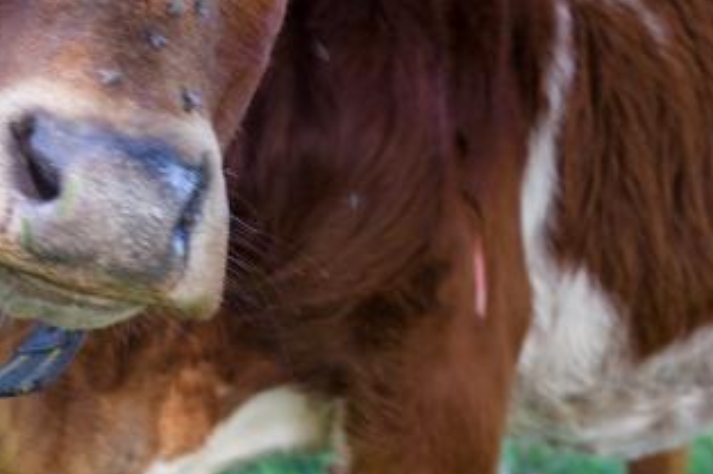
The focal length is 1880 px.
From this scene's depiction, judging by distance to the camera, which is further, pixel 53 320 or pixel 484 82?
pixel 484 82

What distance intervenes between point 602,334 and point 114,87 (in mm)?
1315

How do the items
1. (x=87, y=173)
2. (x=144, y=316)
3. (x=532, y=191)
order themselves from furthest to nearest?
(x=532, y=191)
(x=144, y=316)
(x=87, y=173)

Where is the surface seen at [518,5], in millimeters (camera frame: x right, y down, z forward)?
(217, -309, 2509)

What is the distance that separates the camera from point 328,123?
7.48 feet

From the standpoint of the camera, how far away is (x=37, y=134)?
1.63 m

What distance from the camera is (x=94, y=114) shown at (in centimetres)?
165

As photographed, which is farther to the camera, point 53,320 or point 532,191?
point 532,191

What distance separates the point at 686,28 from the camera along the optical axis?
2.83 metres

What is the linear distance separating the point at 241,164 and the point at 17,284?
0.56m

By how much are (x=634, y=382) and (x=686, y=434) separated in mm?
283

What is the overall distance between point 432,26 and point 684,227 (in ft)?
2.33

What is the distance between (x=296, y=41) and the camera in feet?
7.50

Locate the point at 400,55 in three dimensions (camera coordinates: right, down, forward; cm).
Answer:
(5, -22, 232)

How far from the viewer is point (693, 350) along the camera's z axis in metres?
3.04

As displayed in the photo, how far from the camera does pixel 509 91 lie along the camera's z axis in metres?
2.48

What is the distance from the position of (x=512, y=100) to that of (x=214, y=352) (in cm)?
53

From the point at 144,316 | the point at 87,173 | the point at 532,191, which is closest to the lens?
the point at 87,173

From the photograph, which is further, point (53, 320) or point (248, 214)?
point (248, 214)

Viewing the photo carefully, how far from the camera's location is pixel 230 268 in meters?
2.24

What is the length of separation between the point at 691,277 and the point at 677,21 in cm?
40

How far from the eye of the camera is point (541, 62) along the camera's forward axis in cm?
257

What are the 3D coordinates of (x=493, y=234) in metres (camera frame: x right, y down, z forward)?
(0.18, 0.00, 2.45)
